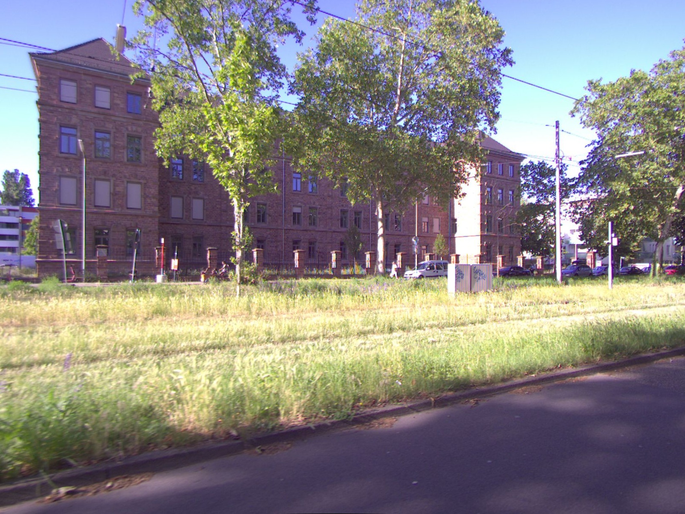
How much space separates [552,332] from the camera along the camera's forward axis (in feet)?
23.3

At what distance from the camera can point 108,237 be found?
34199 millimetres

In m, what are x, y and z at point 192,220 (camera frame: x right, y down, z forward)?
(-15.36, -3.57, 42.91)

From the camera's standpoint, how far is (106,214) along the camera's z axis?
1339 inches

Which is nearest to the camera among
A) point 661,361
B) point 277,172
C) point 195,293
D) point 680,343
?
point 661,361

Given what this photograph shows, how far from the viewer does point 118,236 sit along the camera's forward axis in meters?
34.4

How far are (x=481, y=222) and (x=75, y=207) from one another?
153 feet

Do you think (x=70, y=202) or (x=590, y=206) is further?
(x=590, y=206)

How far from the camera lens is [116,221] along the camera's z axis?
3439 cm

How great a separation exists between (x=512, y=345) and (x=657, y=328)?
140 inches

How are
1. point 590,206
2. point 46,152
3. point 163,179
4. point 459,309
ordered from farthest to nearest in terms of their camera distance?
point 163,179 > point 590,206 > point 46,152 > point 459,309

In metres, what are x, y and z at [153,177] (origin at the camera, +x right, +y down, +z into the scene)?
(-16.16, -6.48, 35.84)

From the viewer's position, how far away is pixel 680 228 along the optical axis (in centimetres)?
5571

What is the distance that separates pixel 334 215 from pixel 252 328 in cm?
4434

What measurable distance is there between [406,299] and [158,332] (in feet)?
29.3

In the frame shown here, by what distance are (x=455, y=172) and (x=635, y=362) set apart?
27344 mm

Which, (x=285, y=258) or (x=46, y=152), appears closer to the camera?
(x=46, y=152)

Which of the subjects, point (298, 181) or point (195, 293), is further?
point (298, 181)

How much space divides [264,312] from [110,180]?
1156 inches

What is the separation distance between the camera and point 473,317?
33.3 ft

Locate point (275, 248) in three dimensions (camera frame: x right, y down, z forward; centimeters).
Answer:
(-761, -92, 4757)

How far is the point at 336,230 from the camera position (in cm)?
5179

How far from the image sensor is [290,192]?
160ft
